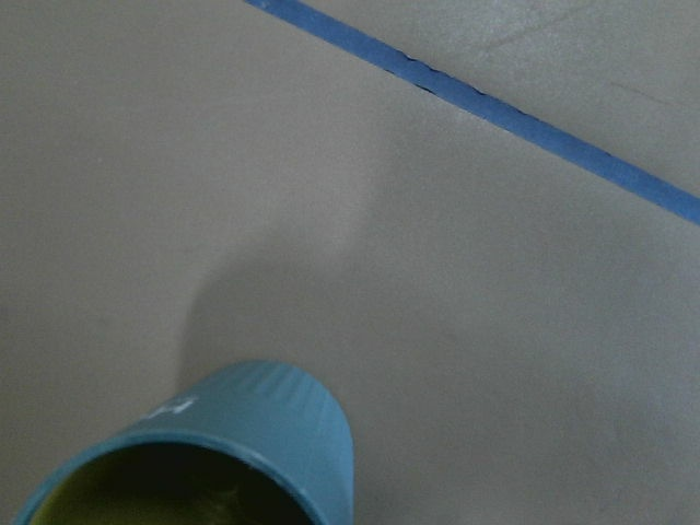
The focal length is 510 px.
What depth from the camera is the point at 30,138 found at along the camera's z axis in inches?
8.46

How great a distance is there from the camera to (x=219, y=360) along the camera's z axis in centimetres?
21.2

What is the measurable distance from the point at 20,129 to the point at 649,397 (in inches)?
11.27

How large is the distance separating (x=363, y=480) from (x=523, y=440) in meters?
0.068

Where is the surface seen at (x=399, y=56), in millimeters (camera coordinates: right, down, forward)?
(20, -85, 210)

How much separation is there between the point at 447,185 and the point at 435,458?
11.3cm

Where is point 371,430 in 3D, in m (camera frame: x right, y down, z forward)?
(0.008, 0.070, 0.210)

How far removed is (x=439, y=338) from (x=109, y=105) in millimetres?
170

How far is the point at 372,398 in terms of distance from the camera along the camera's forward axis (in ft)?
0.689

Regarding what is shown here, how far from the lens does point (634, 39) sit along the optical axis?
20.7 cm

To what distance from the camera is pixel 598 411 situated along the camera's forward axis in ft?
0.679

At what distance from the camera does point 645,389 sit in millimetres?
206

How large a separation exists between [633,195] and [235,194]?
164 mm

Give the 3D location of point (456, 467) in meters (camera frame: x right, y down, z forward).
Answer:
(0.043, 0.085, 0.209)

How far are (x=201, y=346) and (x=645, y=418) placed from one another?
0.609 feet

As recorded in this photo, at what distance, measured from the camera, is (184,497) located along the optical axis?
19.9cm

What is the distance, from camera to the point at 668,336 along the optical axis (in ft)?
0.677

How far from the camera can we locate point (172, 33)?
213 millimetres
